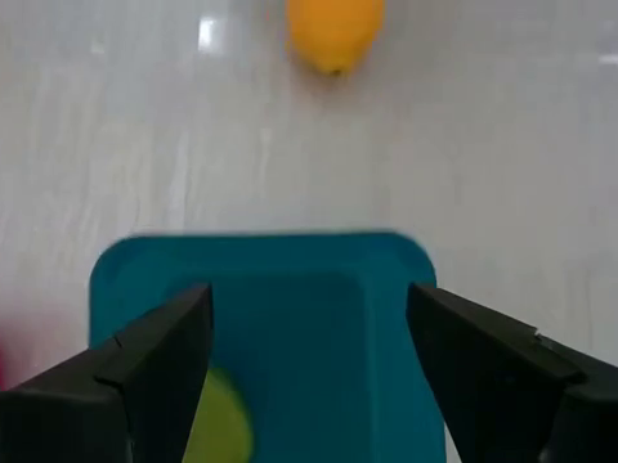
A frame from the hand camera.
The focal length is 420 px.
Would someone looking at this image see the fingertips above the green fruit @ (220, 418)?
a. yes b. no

a

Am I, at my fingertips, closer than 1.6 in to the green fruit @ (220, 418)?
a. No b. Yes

a

